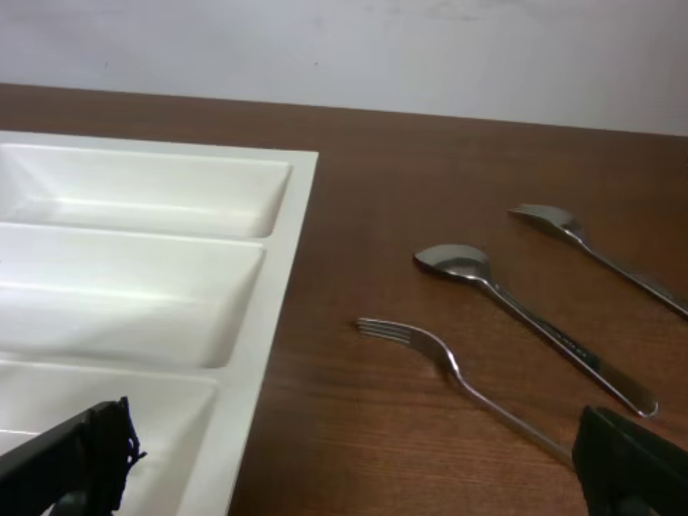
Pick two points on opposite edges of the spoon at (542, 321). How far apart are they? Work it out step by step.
True size: about 17.8 cm
Endpoints: (433, 247), (656, 398)
Apparent size = sqrt((656 - 433)^2 + (398 - 247)^2) = 269 px
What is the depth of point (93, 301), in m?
0.319
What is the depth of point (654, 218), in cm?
42.7
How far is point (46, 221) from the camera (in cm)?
38.1
